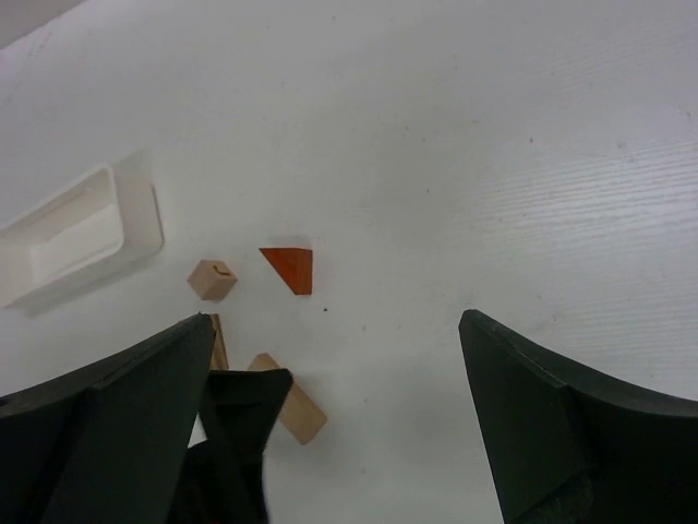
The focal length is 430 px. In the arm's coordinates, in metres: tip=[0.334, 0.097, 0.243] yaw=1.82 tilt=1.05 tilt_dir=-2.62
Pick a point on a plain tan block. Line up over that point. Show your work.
Plain tan block: at (212, 278)
Spot straight below the gripper: (462, 315)
Gap right in the image: about -0.231 m
Gap up in the image: about 0.039 m
Image right, in the arm's axes = (cos(yaw), sin(yaw)) = (cos(1.82), sin(1.82)) = (-0.247, 0.969)
Image up, in the arm's axes = (-sin(yaw), cos(yaw)) = (-0.969, -0.247)
Move = gap right * image right + gap up * image up = -0.231 * (-0.247, 0.969) + 0.039 * (-0.969, -0.247) = (0.019, -0.233) m
New position = tip + move = (0.334, 0.097) + (0.019, -0.233) = (0.353, -0.136) m
Distance to move = sqrt(0.019^2 + (-0.233)^2) = 0.234 m
Lined up before the move (within 0.02 m)? 0.234 >= 0.02, so no
